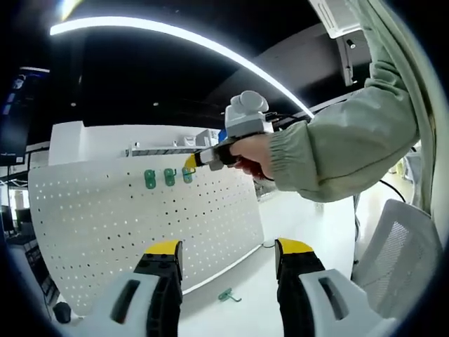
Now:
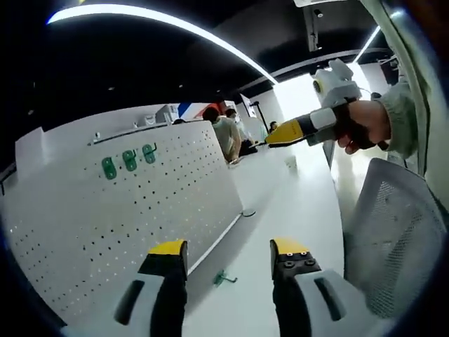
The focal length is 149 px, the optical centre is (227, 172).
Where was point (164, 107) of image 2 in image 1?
[205, 132]
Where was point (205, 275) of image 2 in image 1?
[212, 291]
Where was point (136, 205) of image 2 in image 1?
[167, 216]
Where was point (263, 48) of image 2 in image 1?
[302, 81]
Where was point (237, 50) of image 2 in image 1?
[277, 81]
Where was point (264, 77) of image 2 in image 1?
[302, 112]
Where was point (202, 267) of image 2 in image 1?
[212, 284]
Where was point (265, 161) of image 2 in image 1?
[295, 199]
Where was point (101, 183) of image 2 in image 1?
[140, 190]
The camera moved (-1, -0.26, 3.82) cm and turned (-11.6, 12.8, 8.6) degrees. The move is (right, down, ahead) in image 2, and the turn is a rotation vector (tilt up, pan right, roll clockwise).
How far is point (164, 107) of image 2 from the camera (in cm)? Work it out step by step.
In image 1: (205, 132)
Lens distortion: too large to triangulate
Estimated depth ≈ 269.7 cm
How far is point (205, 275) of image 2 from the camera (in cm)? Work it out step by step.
In image 1: (212, 291)
Lens distortion: too large to triangulate
Estimated depth ≈ 29.9 cm
